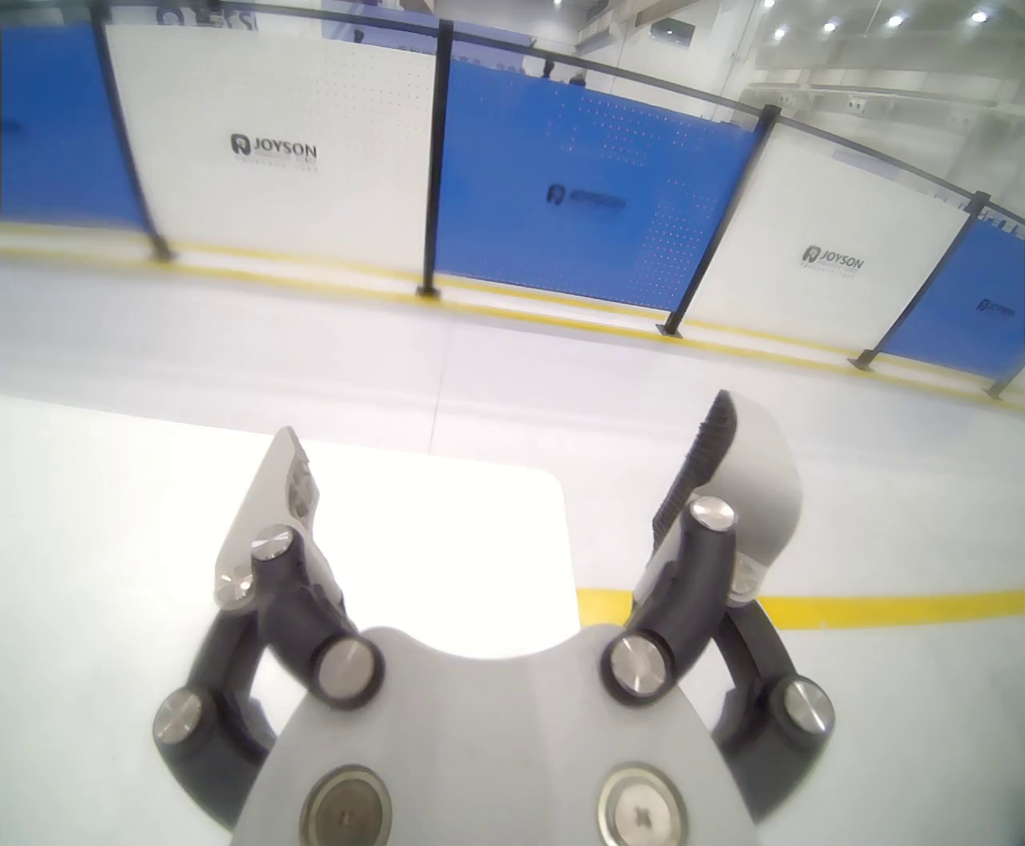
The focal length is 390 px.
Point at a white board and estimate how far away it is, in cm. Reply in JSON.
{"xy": [197, 89], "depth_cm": 152.7}
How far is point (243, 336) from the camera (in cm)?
158.1
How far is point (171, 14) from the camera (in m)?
1.344
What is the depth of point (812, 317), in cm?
226.6
